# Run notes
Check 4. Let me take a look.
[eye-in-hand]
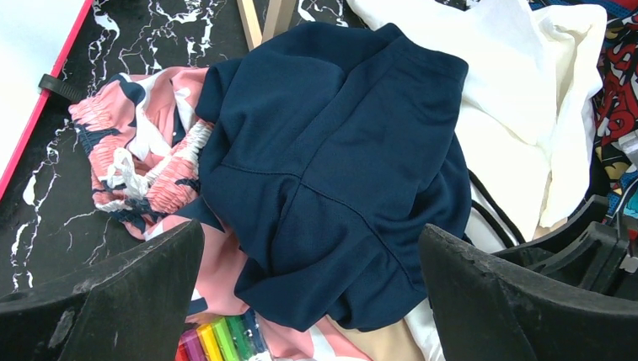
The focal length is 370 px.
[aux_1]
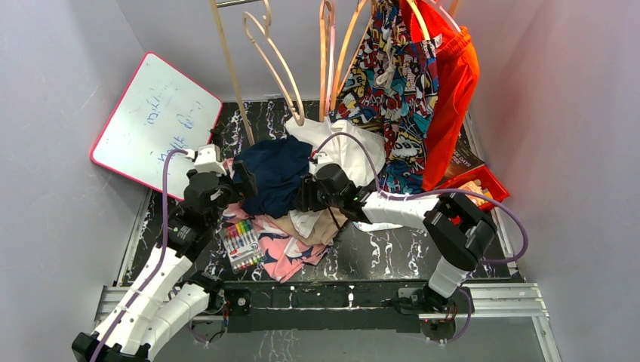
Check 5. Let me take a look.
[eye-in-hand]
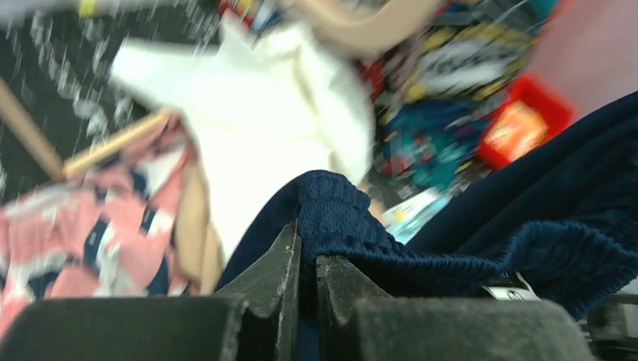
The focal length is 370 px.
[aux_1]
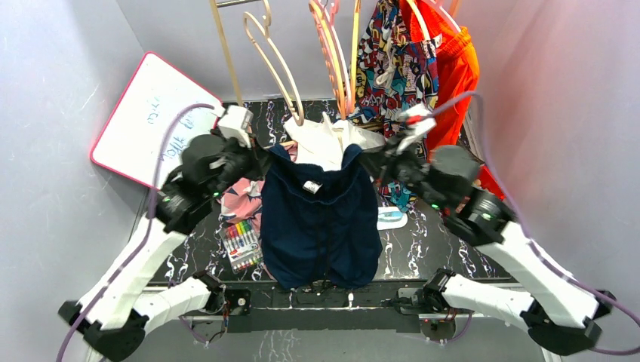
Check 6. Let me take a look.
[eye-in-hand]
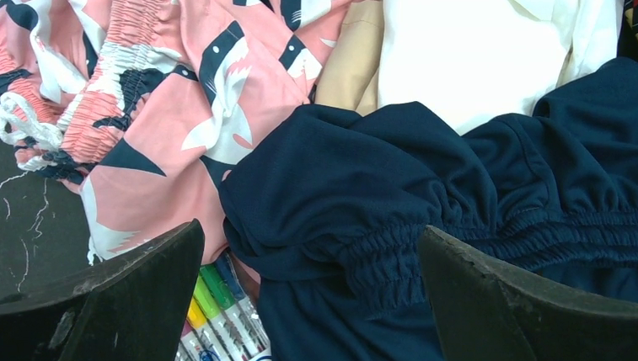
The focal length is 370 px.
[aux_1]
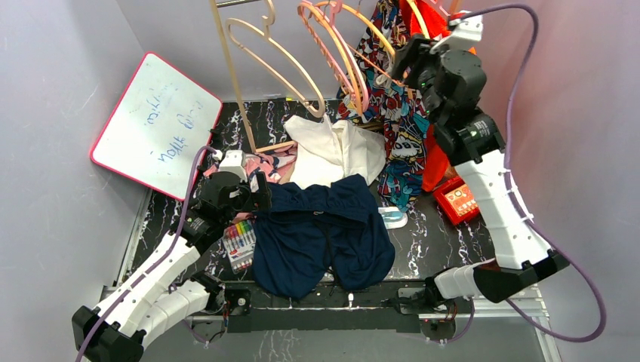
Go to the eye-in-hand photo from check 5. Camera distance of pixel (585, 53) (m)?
0.63
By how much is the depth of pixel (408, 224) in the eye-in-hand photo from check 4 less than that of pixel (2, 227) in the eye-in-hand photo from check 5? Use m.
0.08
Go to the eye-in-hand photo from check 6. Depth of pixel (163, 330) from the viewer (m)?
0.11
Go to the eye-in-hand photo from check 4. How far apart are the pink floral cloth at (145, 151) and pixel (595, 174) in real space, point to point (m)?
0.54
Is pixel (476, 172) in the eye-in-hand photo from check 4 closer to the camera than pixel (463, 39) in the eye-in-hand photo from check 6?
No.
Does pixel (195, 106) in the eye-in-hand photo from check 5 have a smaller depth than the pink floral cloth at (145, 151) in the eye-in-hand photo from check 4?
No.
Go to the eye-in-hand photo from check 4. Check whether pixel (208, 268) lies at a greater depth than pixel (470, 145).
No.
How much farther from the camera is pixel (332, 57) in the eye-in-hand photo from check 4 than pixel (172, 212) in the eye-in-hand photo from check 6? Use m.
0.07
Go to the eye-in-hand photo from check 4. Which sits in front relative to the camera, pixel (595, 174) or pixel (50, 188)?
pixel (50, 188)
